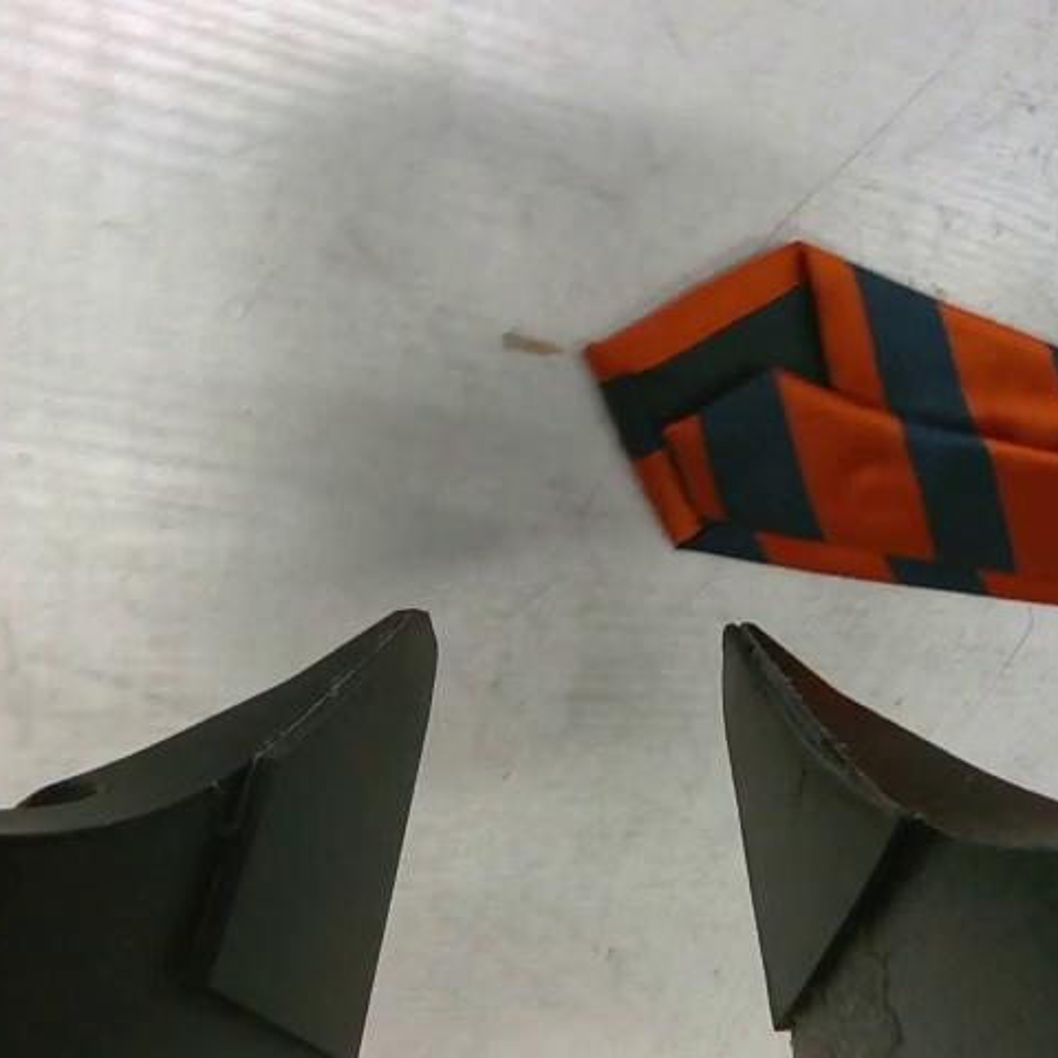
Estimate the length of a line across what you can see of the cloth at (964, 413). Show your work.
Physical span ≈ 6.6 cm
Opposite edges: (933, 588), (981, 318)
Span in pixels = sqrt((981 - 933)^2 + (588 - 318)^2) = 274 px
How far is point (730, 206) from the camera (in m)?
0.170
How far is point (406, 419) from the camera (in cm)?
17.1
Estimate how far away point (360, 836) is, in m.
0.110
